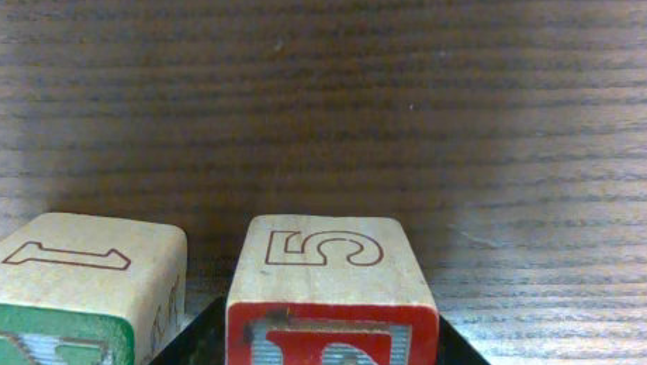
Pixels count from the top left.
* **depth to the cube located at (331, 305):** 6.4cm
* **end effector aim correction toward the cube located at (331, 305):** 0.3cm right, then 2.6cm up
